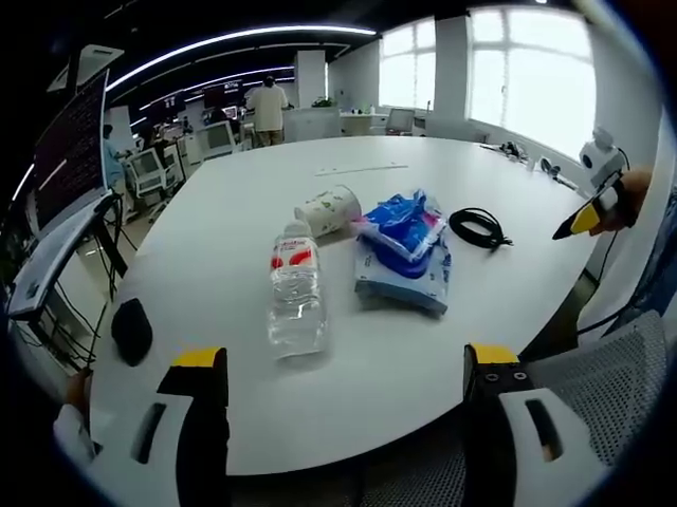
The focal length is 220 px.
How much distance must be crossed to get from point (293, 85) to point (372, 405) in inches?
266.25

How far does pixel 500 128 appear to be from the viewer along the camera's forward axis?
1843mm

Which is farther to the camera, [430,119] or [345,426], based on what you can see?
[430,119]

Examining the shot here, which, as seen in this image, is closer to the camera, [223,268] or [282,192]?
[223,268]

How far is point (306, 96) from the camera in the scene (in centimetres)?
465.4

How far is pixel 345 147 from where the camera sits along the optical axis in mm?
864

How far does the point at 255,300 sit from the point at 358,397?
0.515ft

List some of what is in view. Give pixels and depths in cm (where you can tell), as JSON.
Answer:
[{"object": "paper cup", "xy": [328, 210], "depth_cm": 31.0}, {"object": "clear water bottle", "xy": [295, 298]}, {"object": "white table", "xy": [242, 201], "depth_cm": 46.1}, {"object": "coiled black cable", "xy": [480, 229]}]

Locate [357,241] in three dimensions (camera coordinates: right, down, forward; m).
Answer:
(0.015, -0.013, 0.309)

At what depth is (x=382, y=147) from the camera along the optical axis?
0.871 metres

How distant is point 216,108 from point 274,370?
3.570m

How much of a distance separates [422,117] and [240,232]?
3.220 m

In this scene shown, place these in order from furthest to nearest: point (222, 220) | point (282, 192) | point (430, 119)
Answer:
point (430, 119)
point (282, 192)
point (222, 220)

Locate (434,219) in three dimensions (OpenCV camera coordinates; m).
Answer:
(0.142, -0.052, 0.341)

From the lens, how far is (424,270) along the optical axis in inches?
10.58

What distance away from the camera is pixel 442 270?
0.266 metres

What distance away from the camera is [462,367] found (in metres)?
0.172

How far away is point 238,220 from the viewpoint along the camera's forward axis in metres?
0.392
